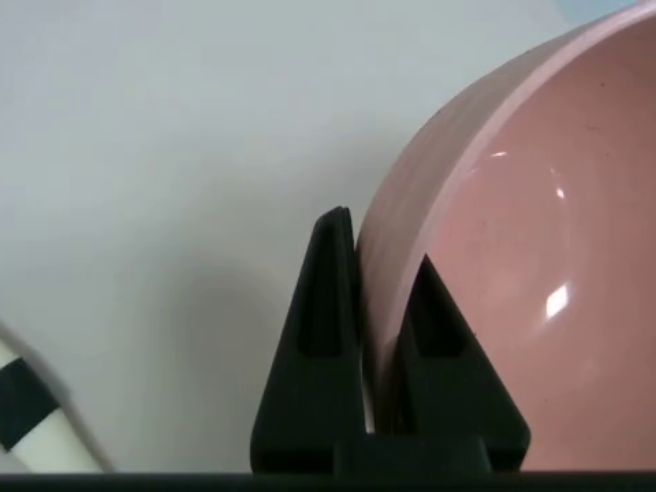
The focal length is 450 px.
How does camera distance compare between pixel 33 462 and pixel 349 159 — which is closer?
pixel 33 462

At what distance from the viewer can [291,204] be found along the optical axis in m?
0.281

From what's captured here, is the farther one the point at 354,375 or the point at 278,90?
the point at 278,90

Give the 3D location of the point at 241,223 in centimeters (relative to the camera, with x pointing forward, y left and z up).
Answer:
(26.1, 5.0, 1.3)

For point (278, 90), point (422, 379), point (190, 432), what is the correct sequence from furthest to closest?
point (278, 90) > point (190, 432) > point (422, 379)

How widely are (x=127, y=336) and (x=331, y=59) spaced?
10.06 inches

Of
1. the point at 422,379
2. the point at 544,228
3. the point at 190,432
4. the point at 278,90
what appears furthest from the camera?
the point at 278,90

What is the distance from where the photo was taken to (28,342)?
0.196 meters

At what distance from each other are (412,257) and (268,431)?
0.036 meters

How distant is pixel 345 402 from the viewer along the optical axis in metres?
0.068

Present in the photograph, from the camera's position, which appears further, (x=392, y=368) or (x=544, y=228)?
(x=544, y=228)

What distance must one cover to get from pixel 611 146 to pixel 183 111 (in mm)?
230

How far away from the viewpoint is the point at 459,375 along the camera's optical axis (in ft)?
0.233

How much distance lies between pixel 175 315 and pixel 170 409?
45 millimetres

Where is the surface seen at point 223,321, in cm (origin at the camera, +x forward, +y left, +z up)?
(23.3, 5.4, -3.9)

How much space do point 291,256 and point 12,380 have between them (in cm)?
14.5

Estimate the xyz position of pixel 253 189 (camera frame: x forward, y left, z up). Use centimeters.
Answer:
(27.4, 4.5, 3.5)

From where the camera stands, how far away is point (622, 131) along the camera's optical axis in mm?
140

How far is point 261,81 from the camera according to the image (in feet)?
1.027

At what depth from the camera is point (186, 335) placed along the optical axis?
22.3 cm

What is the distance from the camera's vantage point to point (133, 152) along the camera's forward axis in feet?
0.828

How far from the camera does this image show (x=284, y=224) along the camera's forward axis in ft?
0.895

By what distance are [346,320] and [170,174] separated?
0.206 m
